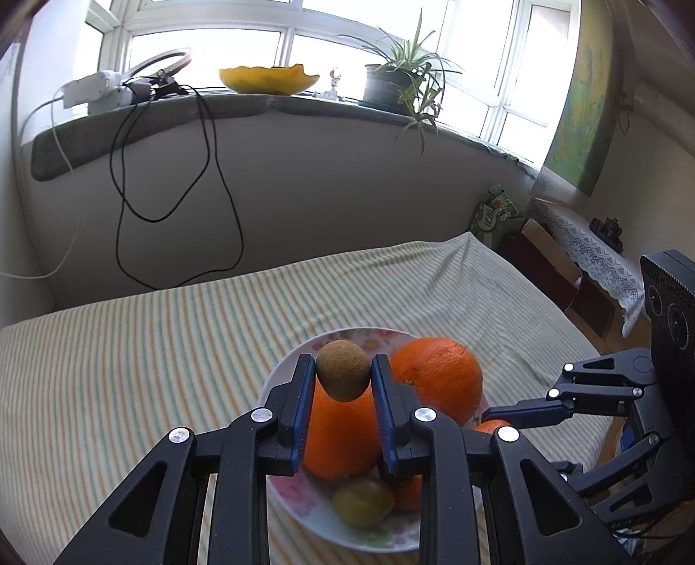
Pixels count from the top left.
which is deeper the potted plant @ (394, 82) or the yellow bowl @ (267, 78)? the potted plant
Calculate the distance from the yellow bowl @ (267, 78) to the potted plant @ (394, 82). about 0.248 m
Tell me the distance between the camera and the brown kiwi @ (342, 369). about 0.106 m
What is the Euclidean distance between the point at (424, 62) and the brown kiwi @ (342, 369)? about 0.651 m
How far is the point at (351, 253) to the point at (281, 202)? about 0.202 m
